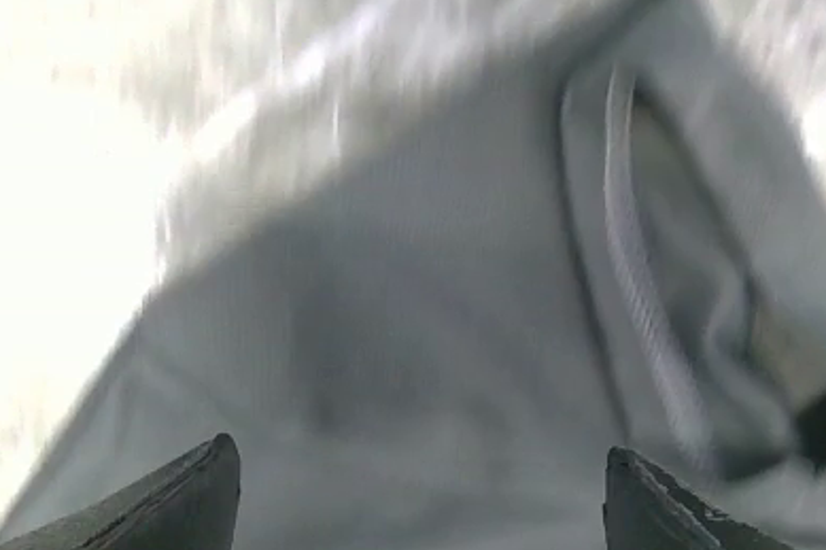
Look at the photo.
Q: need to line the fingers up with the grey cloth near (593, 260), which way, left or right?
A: Right
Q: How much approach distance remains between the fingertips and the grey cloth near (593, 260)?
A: 0.056 meters
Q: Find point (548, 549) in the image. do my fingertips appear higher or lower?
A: Higher
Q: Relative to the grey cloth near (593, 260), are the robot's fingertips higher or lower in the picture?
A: Lower
